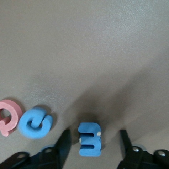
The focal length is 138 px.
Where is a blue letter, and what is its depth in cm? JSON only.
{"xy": [90, 139], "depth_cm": 14.8}
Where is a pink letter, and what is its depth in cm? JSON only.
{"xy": [3, 116], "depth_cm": 15.1}
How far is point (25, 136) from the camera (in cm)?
15.6
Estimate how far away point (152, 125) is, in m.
0.150
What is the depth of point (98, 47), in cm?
13.6
